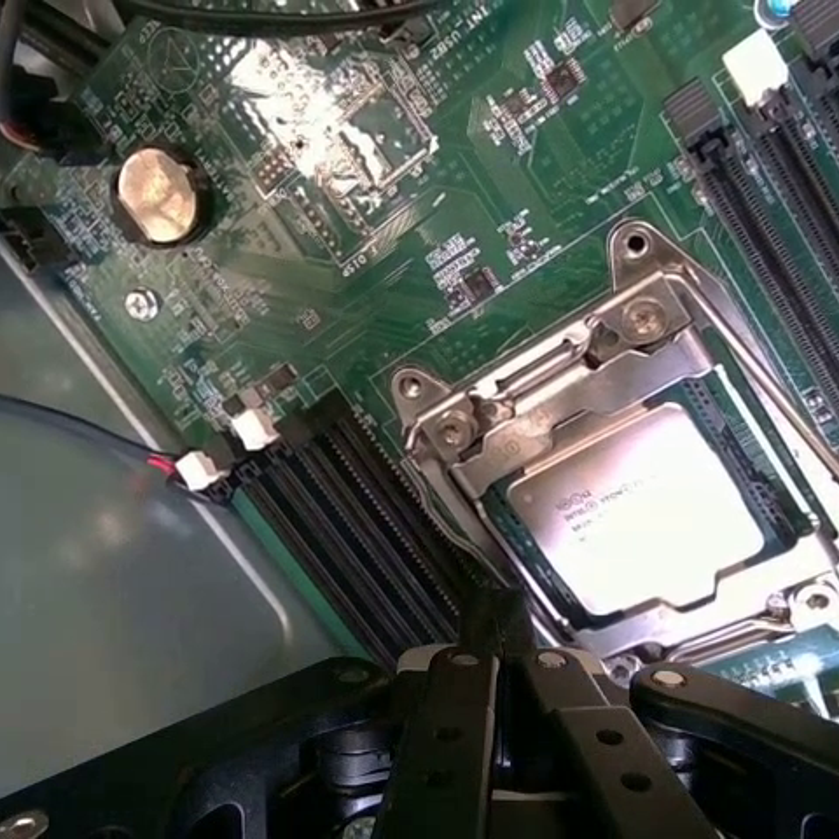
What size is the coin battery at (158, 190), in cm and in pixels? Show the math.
Real size ≈ 2.0 cm
Opposite edges: (133, 155), (189, 233)
Size in the image = √((189 − 133)² + (233 − 155)²) = 96 px
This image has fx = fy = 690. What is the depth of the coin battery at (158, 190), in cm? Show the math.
Distance = focal length × real size ÷ size in the image = 690 × 2.0 ÷ 96 = 14.4 cm
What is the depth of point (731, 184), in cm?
12.1
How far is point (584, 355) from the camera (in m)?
0.138
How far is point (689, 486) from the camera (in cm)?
14.0
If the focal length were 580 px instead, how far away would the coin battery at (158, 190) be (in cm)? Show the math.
Distance = focal length × real size ÷ size in the image = 580 × 2.0 ÷ 96 = 12.1 cm
